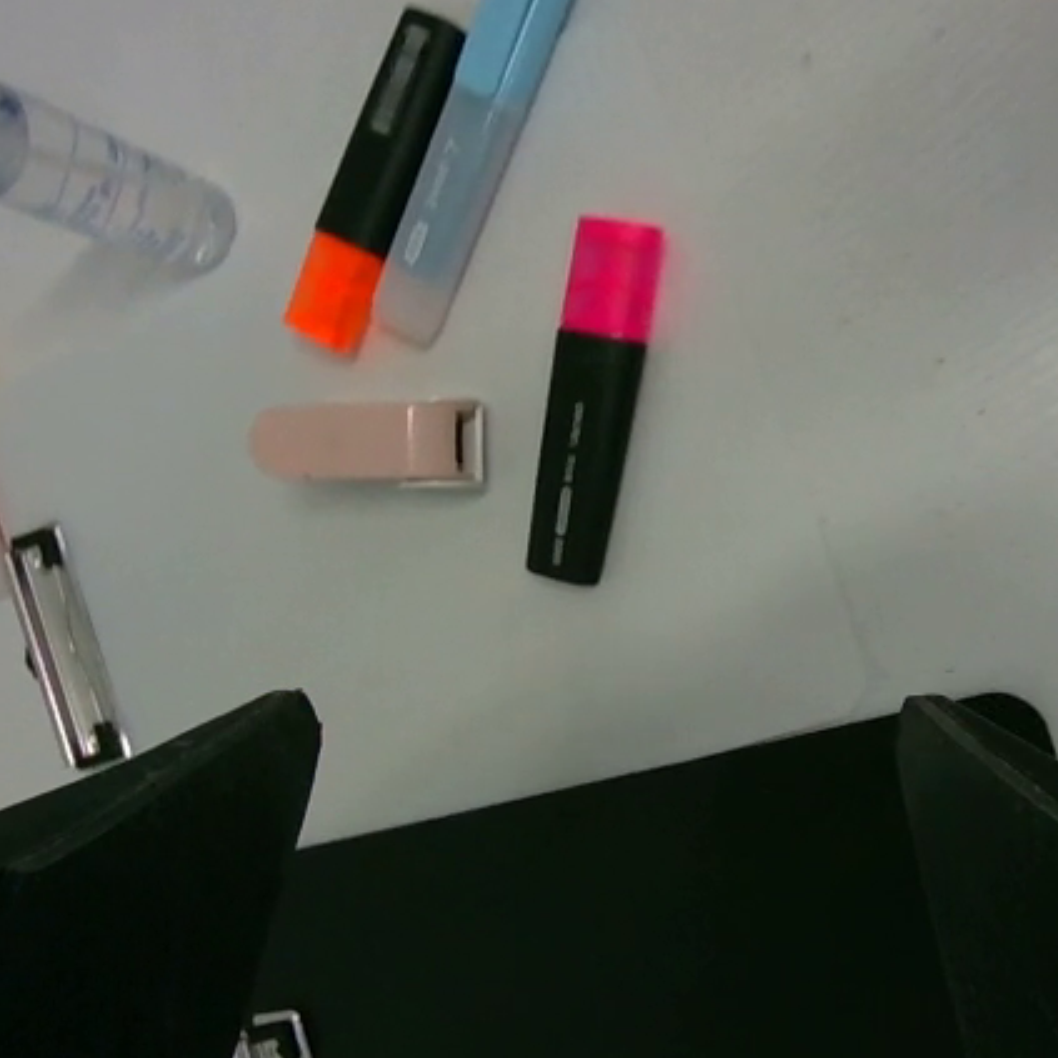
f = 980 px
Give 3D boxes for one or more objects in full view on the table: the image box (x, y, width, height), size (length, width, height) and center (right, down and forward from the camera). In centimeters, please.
1. pink and black highlighter: [525, 218, 140, 367], [10.2, 2.4, 1.6], [2.0, -3.5, 28.8] cm
2. orange and black highlighter: [285, 8, 180, 350], [10.2, 2.4, 1.7], [-4.4, -10.5, 32.0] cm

